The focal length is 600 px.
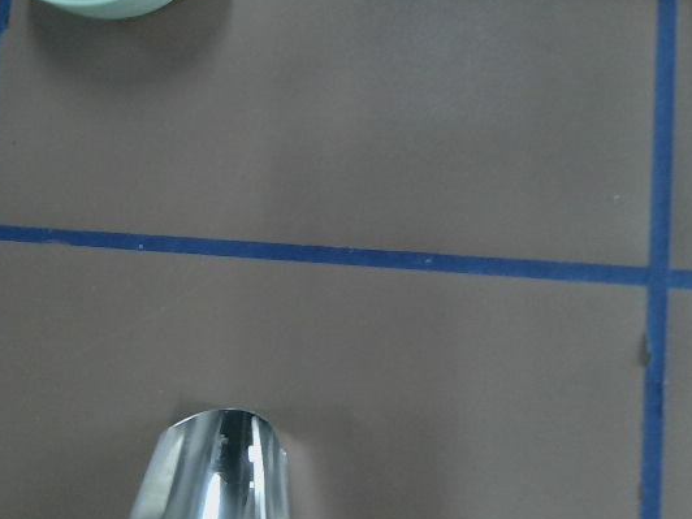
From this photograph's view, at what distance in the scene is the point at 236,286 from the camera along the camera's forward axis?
348 millimetres

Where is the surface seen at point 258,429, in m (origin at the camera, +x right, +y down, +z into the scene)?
(-0.049, 0.095, 0.334)

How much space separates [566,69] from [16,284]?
0.35 metres

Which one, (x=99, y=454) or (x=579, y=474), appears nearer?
(x=579, y=474)

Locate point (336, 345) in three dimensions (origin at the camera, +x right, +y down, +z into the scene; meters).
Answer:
(-0.006, 0.048, 0.338)

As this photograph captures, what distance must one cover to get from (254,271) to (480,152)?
0.14 m

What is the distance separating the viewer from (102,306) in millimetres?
358

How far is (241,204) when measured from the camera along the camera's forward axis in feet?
1.15

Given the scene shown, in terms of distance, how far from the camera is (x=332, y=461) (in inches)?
13.13

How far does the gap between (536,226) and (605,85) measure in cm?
8.6

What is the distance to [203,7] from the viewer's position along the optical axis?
36.3 cm

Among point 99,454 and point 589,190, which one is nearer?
point 589,190

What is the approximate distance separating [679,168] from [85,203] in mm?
339

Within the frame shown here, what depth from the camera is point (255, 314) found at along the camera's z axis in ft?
1.13

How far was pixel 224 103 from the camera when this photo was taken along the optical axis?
35.7 cm

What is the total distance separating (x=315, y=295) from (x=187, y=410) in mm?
100

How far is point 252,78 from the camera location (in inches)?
14.00

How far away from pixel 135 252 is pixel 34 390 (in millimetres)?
104

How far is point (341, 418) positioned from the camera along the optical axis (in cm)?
33.5

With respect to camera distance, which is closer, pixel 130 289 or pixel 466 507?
pixel 466 507

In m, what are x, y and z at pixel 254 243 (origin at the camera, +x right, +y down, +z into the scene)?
(-0.053, -0.009, 0.348)
